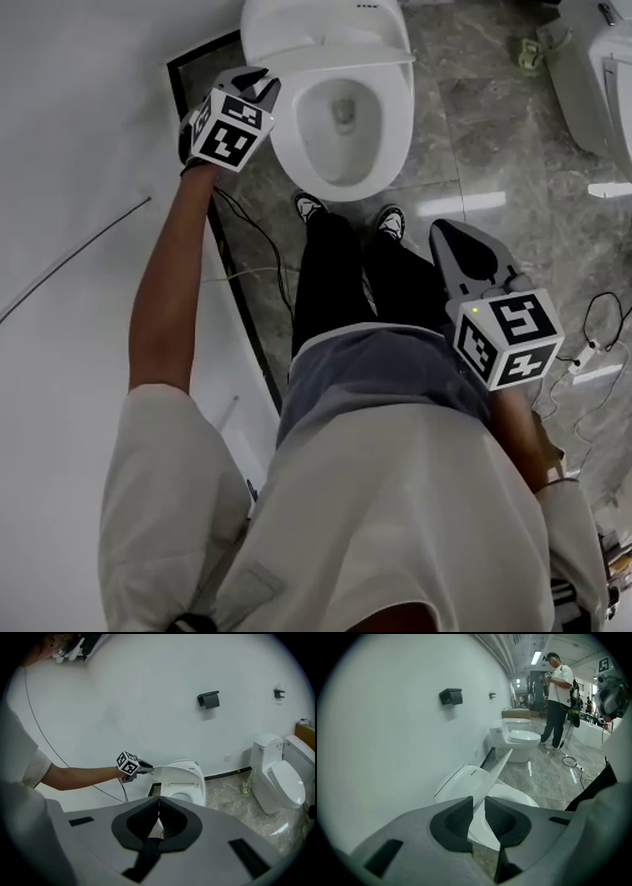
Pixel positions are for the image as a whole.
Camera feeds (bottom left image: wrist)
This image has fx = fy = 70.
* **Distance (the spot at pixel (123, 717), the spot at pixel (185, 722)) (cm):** 72.3
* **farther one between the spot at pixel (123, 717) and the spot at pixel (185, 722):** spot at pixel (123, 717)
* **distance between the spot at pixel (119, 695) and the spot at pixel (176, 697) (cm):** 63.5
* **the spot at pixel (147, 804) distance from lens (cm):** 7.9
